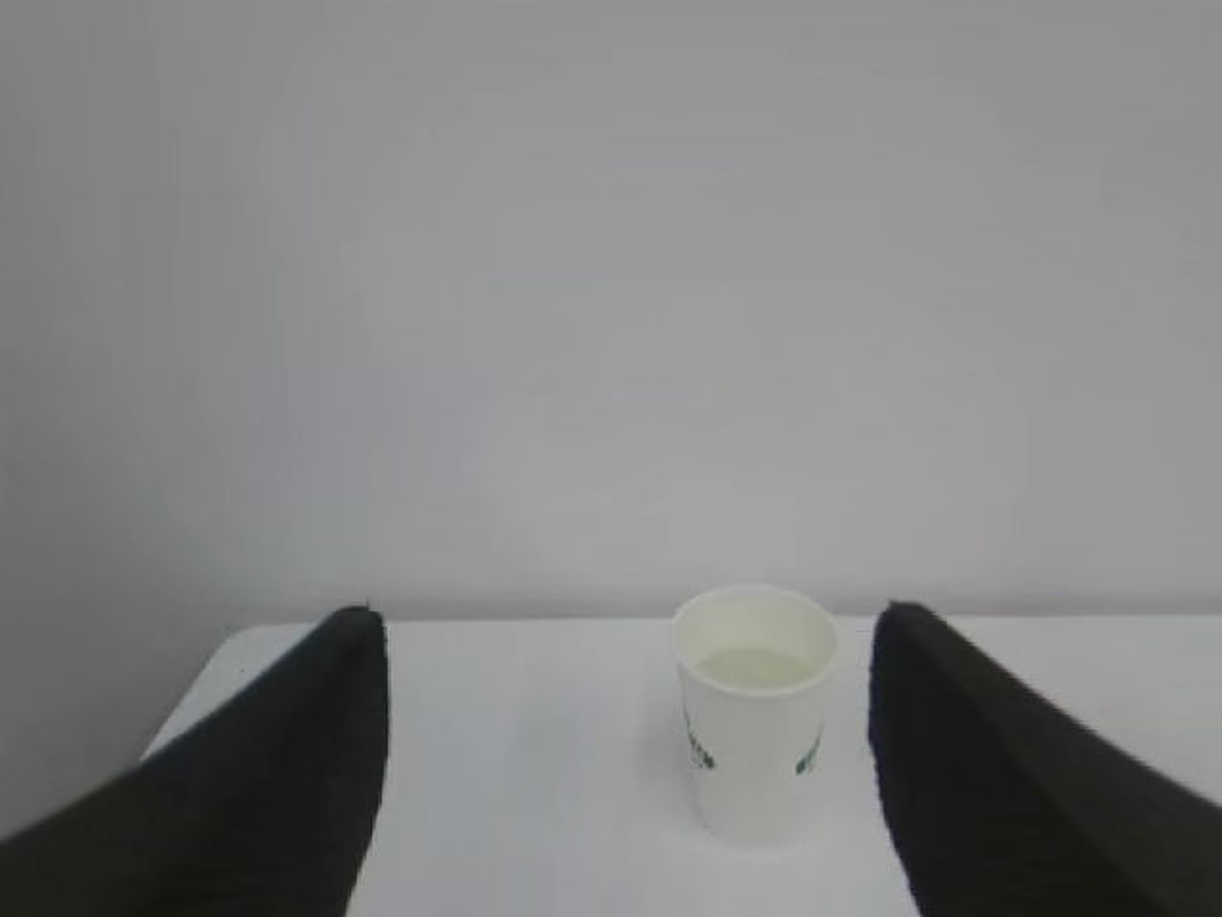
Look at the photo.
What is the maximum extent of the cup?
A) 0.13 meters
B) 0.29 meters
A

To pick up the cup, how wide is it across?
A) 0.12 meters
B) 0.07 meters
B

